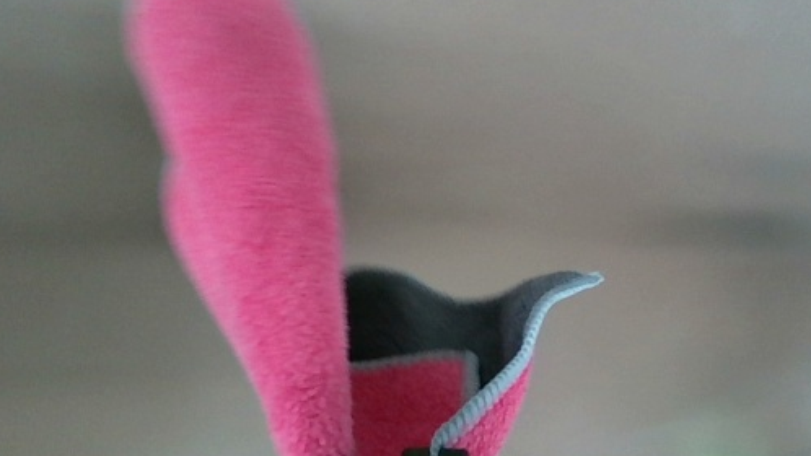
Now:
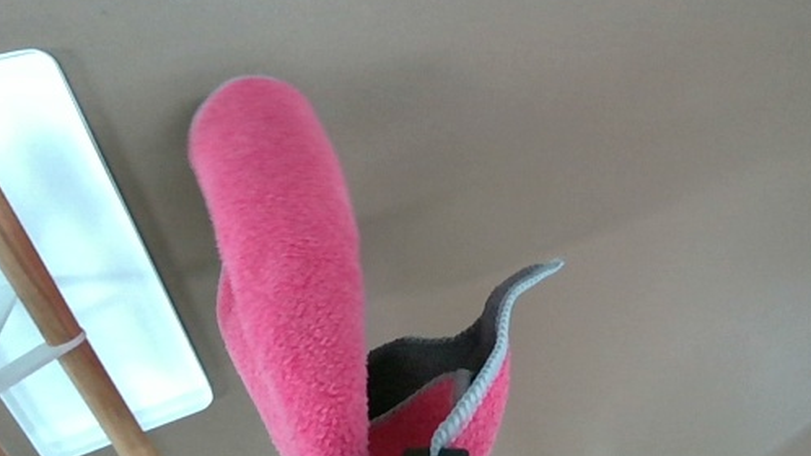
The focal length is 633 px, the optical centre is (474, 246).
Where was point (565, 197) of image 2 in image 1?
[75, 306]
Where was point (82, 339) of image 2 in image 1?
out of view
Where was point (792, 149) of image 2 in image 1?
hidden
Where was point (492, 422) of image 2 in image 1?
moved
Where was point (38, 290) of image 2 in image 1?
out of view
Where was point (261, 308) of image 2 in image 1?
moved
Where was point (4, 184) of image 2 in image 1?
out of view
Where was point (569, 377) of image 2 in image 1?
out of view
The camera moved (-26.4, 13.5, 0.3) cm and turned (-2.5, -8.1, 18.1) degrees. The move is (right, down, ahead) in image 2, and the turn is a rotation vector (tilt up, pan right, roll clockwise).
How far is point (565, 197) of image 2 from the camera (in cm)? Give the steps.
Same point in image 1: (75, 306)
Lens distortion: small
Without the rotation = (75, 306) rotated by (2.5, 8.1, -18.1) degrees = (222, 374)
Parallax in x = 222 - 565 = -343 px
Pixels from centre = 222 - 474 = -252 px
Depth = (focal length * move right - pixels from centre * move ahead) / parallax = (633 * (-26.4) - (-252) * 0.3) / (-343) = (-16711.2 - (-75.6)) / (-343) = -16635.6 / (-343) = 48.5 cm
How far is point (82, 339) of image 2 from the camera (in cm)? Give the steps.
Same point in image 1: out of view, so can't triangulate
Estimated depth ≈ 28.4 cm
